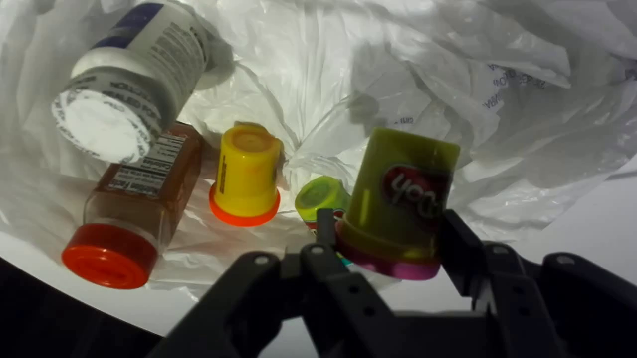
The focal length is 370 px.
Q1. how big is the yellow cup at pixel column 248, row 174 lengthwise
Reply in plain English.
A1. Roughly 71 mm at its longest.

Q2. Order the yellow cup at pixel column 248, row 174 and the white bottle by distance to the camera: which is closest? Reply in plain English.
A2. I'd say the white bottle.

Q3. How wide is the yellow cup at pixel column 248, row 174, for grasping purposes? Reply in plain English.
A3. Probably around 39 mm.

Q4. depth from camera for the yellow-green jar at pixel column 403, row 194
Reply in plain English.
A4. Looks like 141 mm.

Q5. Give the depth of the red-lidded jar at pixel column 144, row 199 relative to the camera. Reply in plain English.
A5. It's 207 mm away.

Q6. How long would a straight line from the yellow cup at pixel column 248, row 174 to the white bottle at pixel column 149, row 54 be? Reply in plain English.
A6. 92 mm

